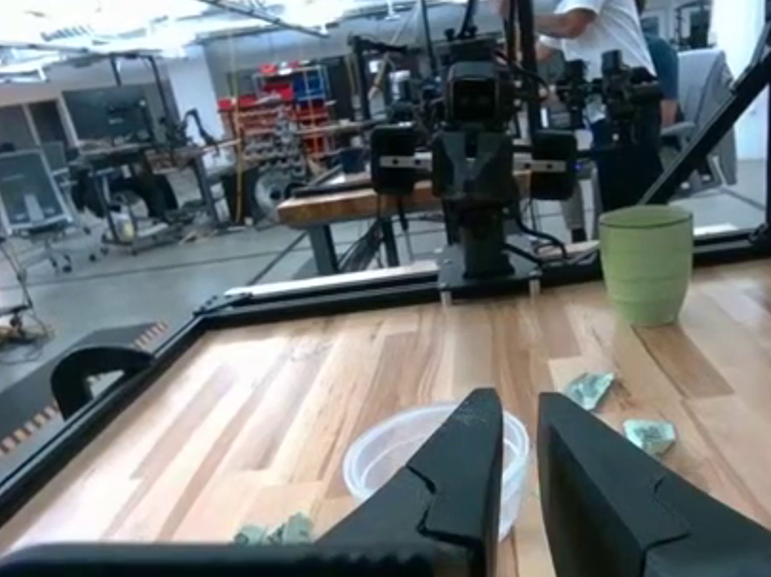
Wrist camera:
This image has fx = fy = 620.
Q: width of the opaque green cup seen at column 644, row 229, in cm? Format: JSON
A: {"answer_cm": 8.4}
